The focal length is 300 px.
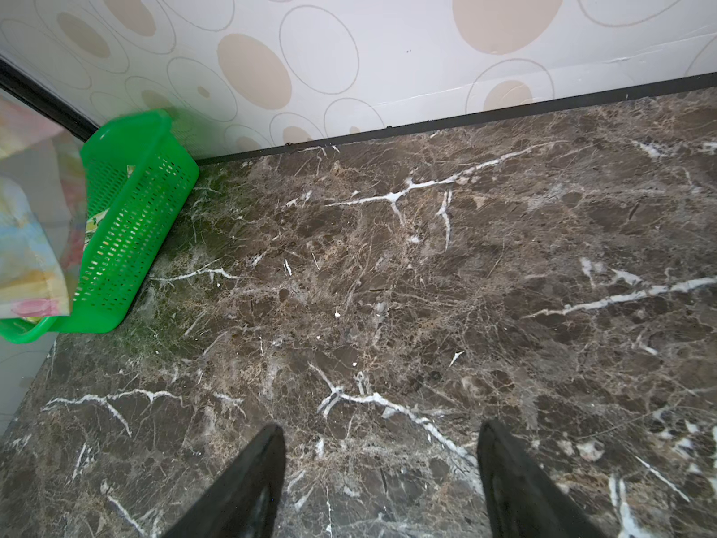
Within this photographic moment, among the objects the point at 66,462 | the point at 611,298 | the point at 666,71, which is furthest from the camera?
the point at 66,462

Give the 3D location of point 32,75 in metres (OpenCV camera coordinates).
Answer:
(-0.555, -0.312, 0.563)

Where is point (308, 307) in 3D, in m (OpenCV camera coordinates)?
(-0.057, 0.042, 0.360)

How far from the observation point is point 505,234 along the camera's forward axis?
28.8 cm

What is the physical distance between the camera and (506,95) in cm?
35.9

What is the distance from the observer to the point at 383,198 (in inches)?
14.75

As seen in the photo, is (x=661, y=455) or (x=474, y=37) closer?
(x=661, y=455)

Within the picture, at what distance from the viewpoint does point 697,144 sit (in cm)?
24.0

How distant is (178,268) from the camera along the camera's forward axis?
1.651ft

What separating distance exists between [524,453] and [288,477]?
28.3 cm

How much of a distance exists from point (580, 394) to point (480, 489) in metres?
0.102

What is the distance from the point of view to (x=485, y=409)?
9.48 inches

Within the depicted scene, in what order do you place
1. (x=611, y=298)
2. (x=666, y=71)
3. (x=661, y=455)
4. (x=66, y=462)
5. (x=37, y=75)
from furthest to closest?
(x=37, y=75) → (x=66, y=462) → (x=666, y=71) → (x=611, y=298) → (x=661, y=455)

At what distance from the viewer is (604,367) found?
215 millimetres

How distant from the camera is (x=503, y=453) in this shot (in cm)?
7.5

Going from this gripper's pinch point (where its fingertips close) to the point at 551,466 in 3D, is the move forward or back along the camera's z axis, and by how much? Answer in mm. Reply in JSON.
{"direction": "forward", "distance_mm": 114}

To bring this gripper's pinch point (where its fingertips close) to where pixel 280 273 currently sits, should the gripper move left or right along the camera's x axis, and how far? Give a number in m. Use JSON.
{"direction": "left", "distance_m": 0.106}

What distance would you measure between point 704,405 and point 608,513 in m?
0.094

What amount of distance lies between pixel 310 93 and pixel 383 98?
10.8 centimetres

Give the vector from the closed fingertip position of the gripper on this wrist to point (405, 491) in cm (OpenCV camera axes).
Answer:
(3.3, 12.1, 15.1)

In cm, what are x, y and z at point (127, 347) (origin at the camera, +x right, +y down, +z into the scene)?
(-34.4, 10.9, 48.2)

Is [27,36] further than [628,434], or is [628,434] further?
[27,36]

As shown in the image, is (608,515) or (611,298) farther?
(611,298)

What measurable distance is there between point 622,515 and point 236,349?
1.260 ft

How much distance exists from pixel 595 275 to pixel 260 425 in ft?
1.152

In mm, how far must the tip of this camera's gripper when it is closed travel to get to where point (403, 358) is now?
200

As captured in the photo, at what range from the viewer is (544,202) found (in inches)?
11.08
